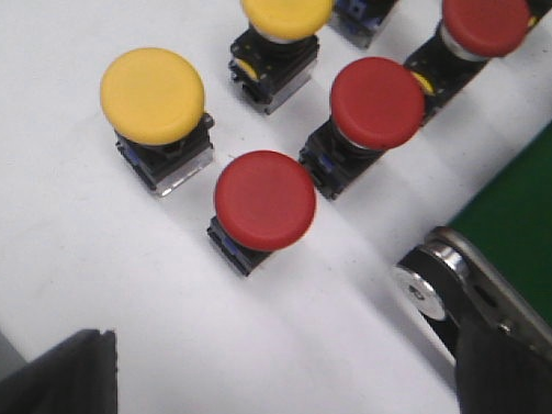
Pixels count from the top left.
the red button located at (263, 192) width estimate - 4 centimetres
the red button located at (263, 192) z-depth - 20 centimetres
